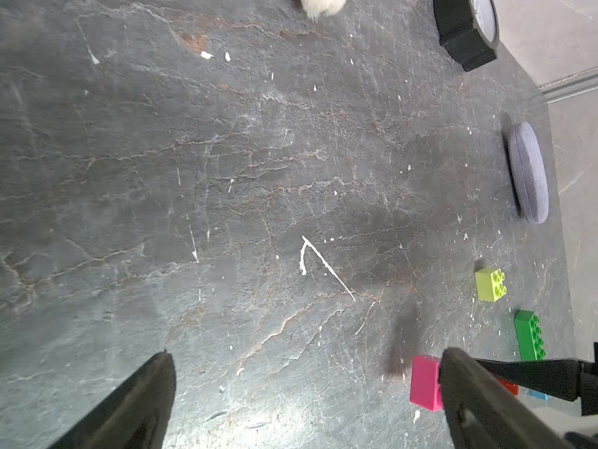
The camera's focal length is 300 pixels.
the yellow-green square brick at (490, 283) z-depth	360 millimeters.
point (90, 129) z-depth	141 millimeters.
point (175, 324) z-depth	160 millimeters.
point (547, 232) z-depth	592 millimeters.
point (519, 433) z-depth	65 millimeters.
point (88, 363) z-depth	138 millimeters.
